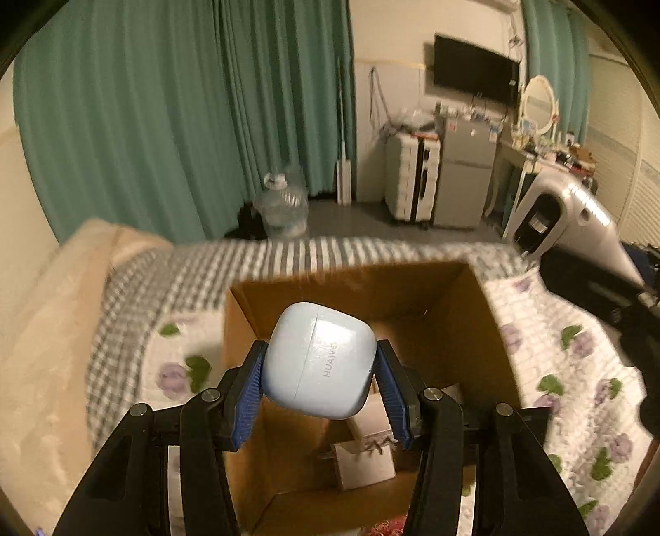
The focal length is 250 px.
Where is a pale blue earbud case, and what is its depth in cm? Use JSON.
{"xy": [319, 358], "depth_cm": 10.0}
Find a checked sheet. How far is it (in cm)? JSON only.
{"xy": [135, 288], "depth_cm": 36.0}
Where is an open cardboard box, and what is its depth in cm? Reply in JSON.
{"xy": [490, 330], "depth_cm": 17.7}
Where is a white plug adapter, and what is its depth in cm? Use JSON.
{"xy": [365, 454], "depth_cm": 18.1}
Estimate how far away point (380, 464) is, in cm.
17.5
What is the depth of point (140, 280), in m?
0.377
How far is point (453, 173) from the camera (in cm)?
133.6
